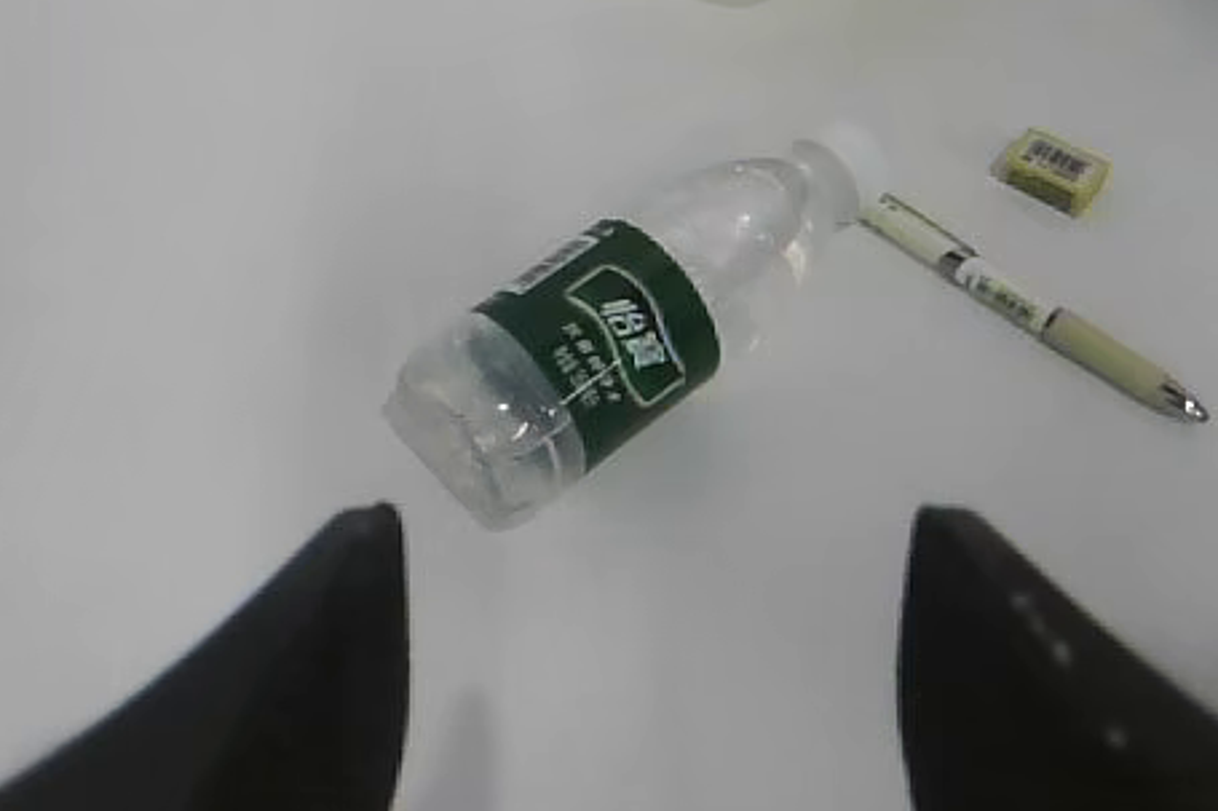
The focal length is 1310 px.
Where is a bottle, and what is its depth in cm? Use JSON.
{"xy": [625, 322], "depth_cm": 37.1}
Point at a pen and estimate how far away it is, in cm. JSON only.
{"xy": [1069, 335], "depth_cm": 42.6}
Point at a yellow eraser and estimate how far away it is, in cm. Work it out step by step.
Location: (1039, 164)
Endpoints: (1009, 148), (1098, 192)
Apparent size = √((1098 - 1009)² + (192 - 148)²) = 99 px
Physical size ≈ 3.4 cm
Distance = focal length · physical size / apparent size = 1310 · 3.4 / 99 = 45.0 cm
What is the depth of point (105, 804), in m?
0.072
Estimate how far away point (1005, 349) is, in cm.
43.1
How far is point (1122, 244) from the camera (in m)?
0.460
